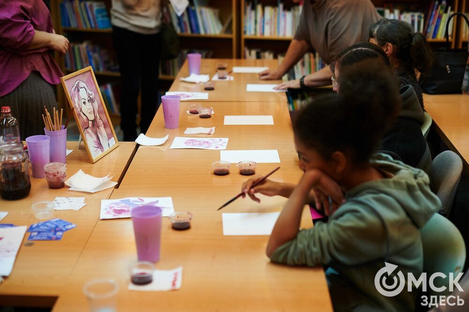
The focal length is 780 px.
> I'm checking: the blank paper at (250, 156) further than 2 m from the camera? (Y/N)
Y
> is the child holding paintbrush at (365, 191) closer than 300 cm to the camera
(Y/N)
Y
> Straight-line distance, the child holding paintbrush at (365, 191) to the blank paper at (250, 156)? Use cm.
approximately 71.6 cm
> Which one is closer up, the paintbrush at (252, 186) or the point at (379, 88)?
the point at (379, 88)
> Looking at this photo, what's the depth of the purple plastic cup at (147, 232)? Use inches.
approximately 73.6 in
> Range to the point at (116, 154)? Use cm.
approximately 259.5 cm
